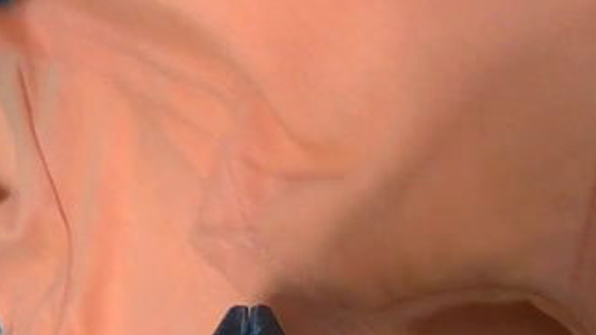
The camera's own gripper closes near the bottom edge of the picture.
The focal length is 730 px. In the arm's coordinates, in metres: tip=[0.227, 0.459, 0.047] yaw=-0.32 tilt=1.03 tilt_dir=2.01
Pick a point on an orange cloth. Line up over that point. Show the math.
Orange cloth: at (453, 70)
Where the gripper would land: (302, 305)
Gap right in the image ≈ 0.033 m
Gap up in the image ≈ 0.050 m
Image right, in the arm's axes = (cos(yaw), sin(yaw)) = (cos(-0.32), sin(-0.32)) = (0.949, -0.315)
Image up, in the arm's axes = (-sin(yaw), cos(yaw)) = (0.315, 0.949)
Move = gap right × image right + gap up × image up = 0.033 × (0.949, -0.315) + 0.050 × (0.315, 0.949) = (0.047, 0.037) m
Target = tip + move = (0.227, 0.459) + (0.047, 0.037) = (0.274, 0.496) m
Distance to move = √(0.047² + 0.037²) = 0.060 m
Lined up to begin with (within 0.02 m)? 0.060 ≥ 0.02, so no
